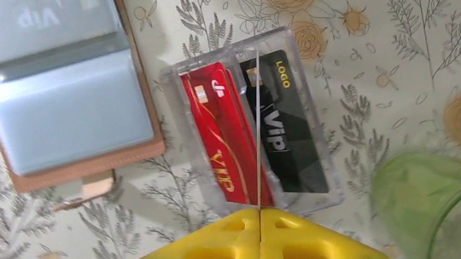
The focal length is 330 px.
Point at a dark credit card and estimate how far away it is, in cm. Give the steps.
Position in the image: (285, 134)
Edge pixels: (260, 56), (304, 192)
Apparent size = √((304 − 260)² + (192 − 56)²) = 143 px
Real size ≈ 8.5 cm
Distance = focal length × real size ÷ apparent size = 330 × 8.5 ÷ 143 = 19.6 cm
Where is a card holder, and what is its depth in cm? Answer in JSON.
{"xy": [67, 98], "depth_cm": 21.5}
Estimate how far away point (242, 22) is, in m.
0.232
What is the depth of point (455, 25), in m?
0.246
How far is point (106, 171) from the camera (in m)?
0.228
